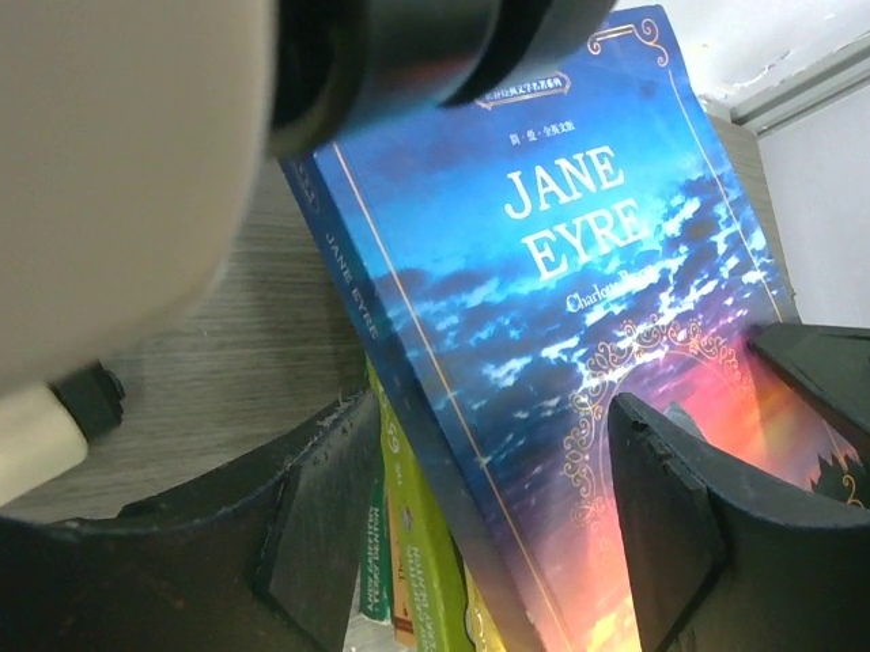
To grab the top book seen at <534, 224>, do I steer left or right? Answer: Pretty sure it's right.
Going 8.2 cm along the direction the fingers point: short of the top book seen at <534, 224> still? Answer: No.
